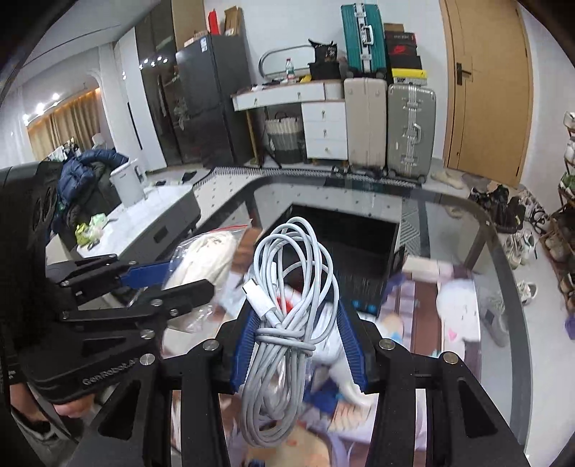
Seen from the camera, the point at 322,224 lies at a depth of 34.4 cm.
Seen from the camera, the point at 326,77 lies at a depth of 125.4 cm.
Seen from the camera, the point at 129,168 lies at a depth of 85.7 cm.
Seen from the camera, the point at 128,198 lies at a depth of 91.5 cm.
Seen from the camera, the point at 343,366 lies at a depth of 18.2 cm.
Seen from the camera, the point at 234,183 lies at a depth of 174.1 cm.
